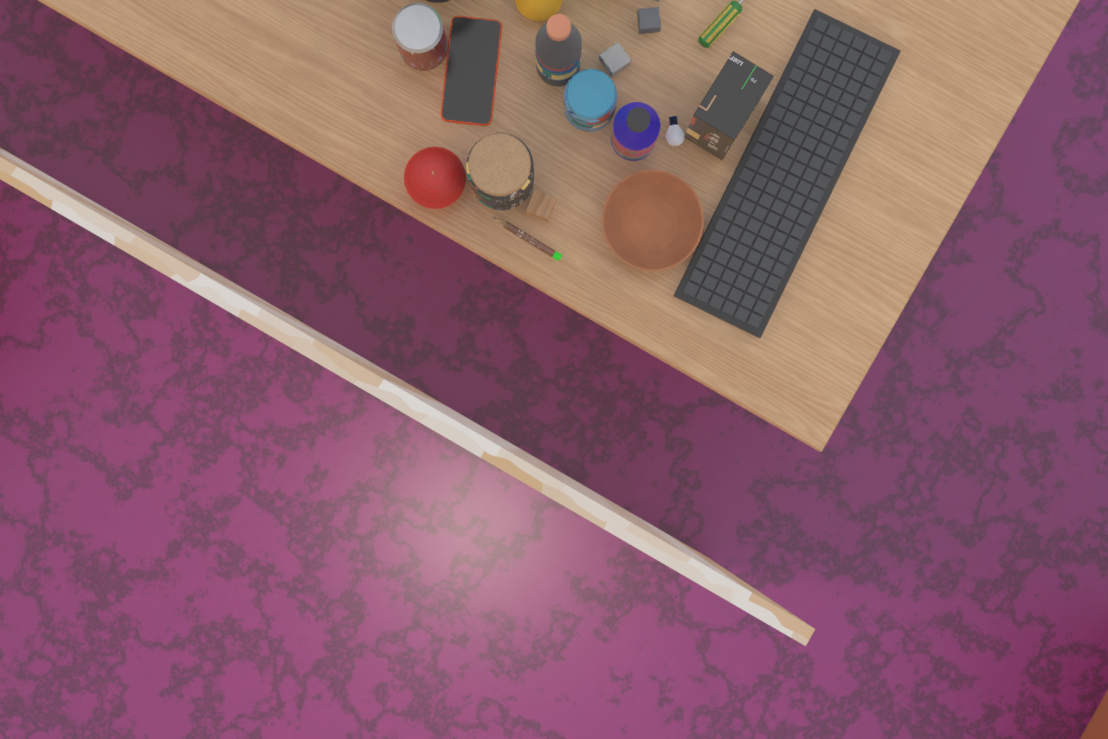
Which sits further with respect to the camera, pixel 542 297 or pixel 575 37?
pixel 542 297

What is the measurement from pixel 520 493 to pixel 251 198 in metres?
0.693

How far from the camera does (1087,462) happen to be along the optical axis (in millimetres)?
3224

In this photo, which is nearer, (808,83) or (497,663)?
(808,83)

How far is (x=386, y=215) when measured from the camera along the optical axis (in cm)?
324.0

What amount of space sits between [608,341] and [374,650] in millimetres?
666

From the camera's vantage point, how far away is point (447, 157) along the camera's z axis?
8.078 ft

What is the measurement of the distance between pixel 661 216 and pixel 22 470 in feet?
4.351

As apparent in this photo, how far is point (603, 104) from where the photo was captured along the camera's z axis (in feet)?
7.993

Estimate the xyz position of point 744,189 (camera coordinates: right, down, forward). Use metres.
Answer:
(0.257, -0.241, 2.511)

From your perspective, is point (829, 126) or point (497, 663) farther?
point (497, 663)

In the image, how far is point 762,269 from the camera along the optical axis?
2509 millimetres

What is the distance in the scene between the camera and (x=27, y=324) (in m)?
3.230

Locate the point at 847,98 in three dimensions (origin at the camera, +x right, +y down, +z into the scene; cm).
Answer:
(39.5, -36.6, 251.6)

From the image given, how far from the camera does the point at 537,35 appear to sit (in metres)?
2.389

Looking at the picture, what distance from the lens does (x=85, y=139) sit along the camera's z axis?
3.245m

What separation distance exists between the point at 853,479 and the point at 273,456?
1.001 meters
